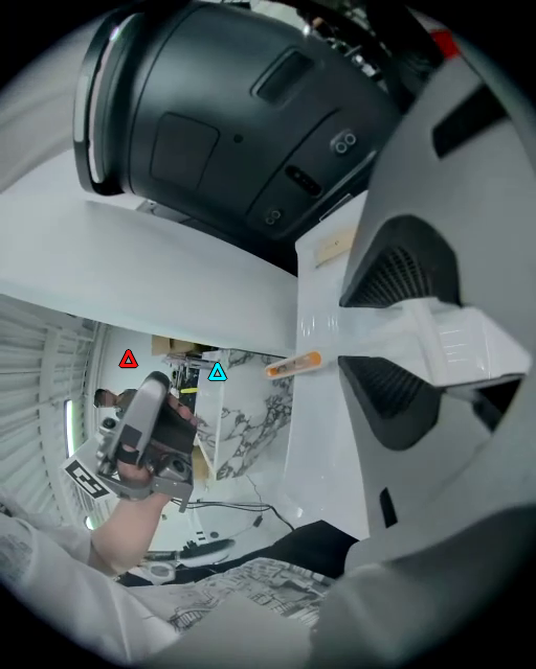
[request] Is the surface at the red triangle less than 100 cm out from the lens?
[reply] no
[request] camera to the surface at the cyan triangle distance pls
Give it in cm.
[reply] 60.6 cm
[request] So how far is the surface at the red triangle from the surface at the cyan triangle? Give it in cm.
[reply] 289.9 cm
